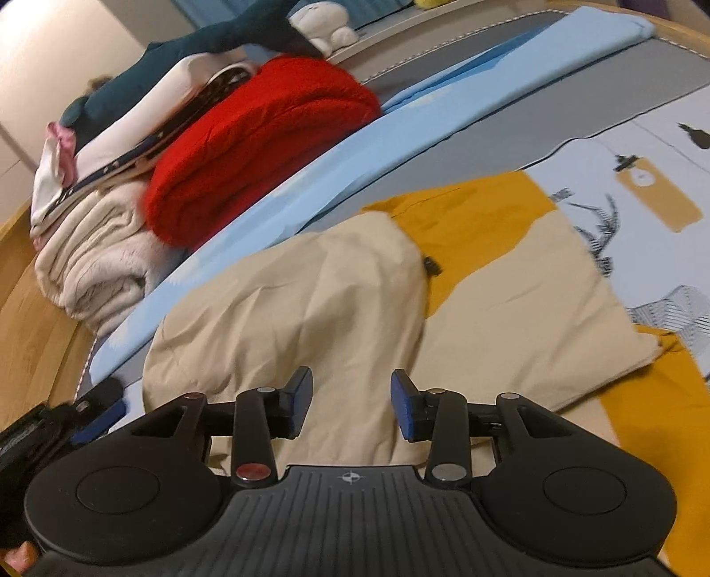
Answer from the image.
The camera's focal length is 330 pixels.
(1) Of point <513, 410> and point <101, 200>, which is a longer way from the camera?
Solution: point <101, 200>
(2) Can you tell how far point <83, 256> is from the camera?
Solution: approximately 72.6 cm
(3) depth of point <504, 330>
Solution: approximately 23.9 cm
(4) Where along the depth axis is point <485, 171>, counting from the camera?
Solution: approximately 39.8 cm
